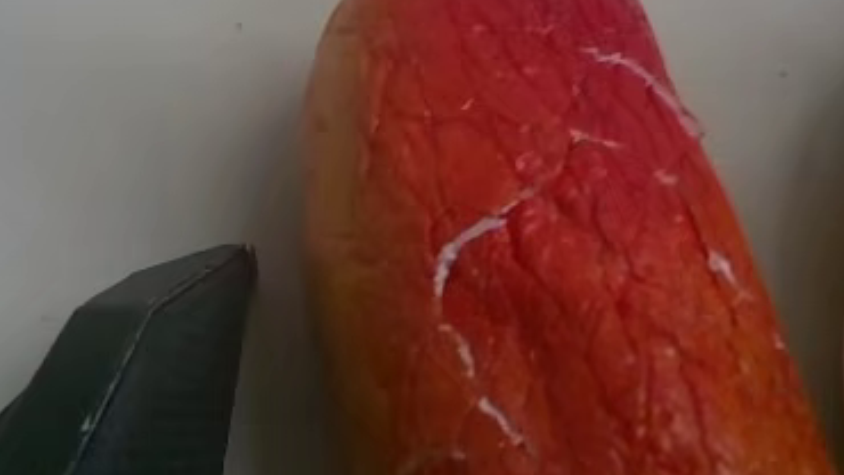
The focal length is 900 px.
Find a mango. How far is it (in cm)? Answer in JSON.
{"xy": [587, 391], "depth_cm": 7.1}
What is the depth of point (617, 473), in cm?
6.8
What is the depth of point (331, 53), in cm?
9.1
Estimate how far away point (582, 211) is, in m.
0.078
